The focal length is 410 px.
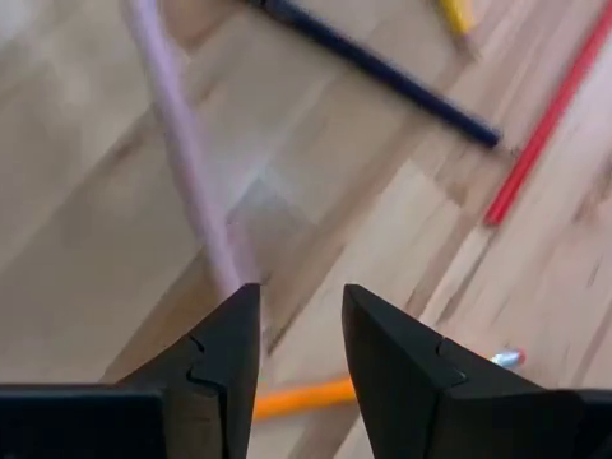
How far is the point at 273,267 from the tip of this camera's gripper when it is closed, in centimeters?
4.0

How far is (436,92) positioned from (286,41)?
68 millimetres

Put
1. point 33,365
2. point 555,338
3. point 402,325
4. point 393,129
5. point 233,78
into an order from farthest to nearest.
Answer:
point 555,338 > point 393,129 > point 233,78 > point 33,365 > point 402,325

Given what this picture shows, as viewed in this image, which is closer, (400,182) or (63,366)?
(63,366)

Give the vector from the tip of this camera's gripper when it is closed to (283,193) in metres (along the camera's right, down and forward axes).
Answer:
(-0.009, -0.033, 0.041)

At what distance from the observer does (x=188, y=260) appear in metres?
0.136

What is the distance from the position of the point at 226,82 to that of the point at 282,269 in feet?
0.228

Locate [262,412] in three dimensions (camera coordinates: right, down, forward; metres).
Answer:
(-0.015, 0.064, 0.142)

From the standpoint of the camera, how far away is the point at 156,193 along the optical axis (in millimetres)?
133

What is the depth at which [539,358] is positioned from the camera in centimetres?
19.4

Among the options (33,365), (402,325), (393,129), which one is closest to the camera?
(402,325)

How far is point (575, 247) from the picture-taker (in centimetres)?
20.6

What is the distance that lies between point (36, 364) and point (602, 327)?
0.243 metres

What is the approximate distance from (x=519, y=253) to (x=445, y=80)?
0.272 ft

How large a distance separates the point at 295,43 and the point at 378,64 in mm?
35

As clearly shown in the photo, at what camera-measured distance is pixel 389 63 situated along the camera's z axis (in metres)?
0.170

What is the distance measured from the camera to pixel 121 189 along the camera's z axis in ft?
0.423

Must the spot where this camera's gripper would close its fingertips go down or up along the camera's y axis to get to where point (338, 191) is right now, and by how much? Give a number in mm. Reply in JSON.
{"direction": "up", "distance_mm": 34}

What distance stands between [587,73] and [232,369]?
9.17 inches

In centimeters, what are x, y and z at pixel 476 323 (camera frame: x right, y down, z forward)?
(7.2, 4.0, 18.1)

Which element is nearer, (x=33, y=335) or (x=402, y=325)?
(x=402, y=325)

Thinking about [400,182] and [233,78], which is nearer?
[233,78]

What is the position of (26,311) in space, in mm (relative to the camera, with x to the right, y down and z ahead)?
(-84, 25, 116)

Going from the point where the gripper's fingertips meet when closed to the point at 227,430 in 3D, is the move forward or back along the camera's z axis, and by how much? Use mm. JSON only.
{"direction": "back", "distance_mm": 44}

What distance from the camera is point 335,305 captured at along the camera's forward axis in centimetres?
15.6

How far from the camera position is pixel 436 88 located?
7.06 inches

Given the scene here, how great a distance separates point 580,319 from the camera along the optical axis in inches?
8.09
